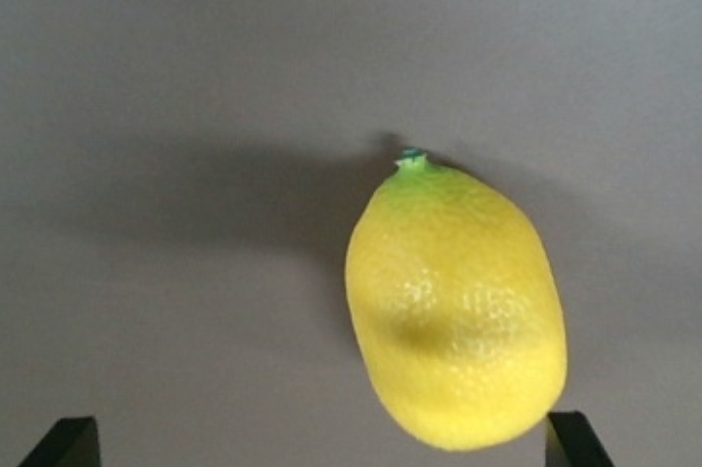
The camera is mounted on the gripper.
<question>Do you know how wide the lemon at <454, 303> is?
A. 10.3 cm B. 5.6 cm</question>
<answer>B. 5.6 cm</answer>
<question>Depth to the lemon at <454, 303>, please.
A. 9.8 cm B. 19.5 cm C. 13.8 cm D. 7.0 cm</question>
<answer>B. 19.5 cm</answer>
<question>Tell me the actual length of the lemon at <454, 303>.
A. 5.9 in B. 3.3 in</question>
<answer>B. 3.3 in</answer>
